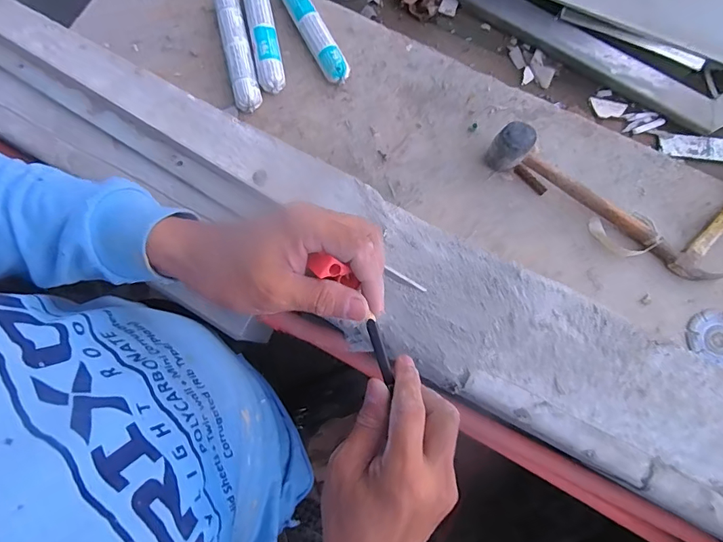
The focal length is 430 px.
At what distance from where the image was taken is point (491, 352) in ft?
1.200

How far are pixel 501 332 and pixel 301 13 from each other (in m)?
0.825

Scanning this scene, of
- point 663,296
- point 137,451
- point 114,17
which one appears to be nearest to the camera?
point 137,451

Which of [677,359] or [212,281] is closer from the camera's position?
[212,281]

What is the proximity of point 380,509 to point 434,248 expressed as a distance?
21.8 centimetres

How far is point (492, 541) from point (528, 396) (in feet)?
2.835

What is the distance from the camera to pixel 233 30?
885 mm

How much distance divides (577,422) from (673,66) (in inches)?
69.23

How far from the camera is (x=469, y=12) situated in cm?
176.2

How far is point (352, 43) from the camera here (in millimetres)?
907

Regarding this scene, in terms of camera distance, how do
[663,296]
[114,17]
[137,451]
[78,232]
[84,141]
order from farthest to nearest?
[114,17] → [663,296] → [84,141] → [78,232] → [137,451]

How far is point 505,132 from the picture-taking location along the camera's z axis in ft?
2.441

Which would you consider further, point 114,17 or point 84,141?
point 114,17

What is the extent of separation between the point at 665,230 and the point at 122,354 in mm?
876

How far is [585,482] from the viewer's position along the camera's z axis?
0.447 meters

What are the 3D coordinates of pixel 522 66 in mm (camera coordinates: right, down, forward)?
(631, -802, 1691)

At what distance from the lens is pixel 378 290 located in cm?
26.4

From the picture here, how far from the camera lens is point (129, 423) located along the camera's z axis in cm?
25.6

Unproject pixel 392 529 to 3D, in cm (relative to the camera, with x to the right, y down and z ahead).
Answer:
(1.8, 14.8, 24.6)

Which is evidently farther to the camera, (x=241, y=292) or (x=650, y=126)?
(x=650, y=126)

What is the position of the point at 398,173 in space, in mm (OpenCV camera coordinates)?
(73, -190, 842)

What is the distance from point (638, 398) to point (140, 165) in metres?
0.491

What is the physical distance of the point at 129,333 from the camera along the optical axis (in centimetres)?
31.3
